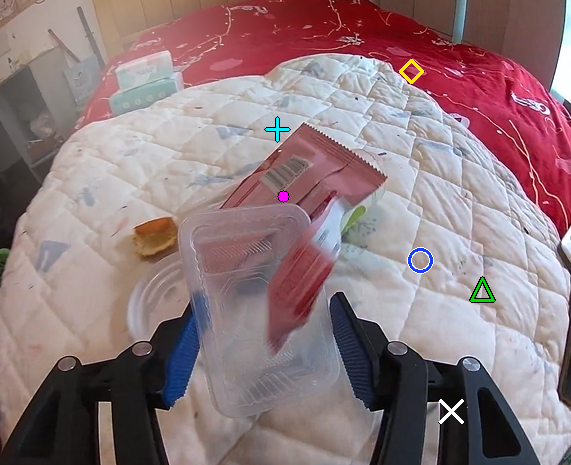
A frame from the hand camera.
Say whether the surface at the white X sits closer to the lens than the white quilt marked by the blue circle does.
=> Yes
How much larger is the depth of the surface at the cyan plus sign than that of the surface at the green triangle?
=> 15.8 cm
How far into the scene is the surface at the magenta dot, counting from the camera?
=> 16.7 cm
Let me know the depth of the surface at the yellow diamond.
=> 56.3 cm
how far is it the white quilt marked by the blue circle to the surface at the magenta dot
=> 13.5 cm
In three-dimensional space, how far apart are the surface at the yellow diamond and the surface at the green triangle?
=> 62.9 cm
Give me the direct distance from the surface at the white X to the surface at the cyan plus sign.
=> 35.1 cm
